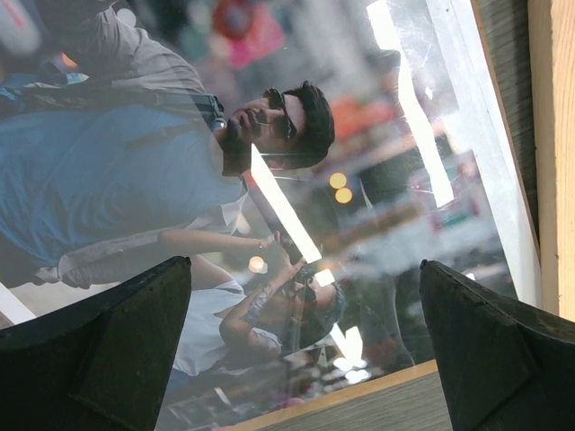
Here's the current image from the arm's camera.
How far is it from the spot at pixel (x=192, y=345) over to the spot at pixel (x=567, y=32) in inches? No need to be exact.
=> 10 inches
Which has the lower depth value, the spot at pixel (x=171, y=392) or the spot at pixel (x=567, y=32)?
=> Should be the spot at pixel (x=567, y=32).
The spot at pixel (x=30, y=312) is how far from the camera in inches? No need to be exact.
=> The depth is 9 inches.
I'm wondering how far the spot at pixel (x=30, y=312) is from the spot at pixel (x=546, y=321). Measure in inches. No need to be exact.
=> Around 10 inches, point to point.
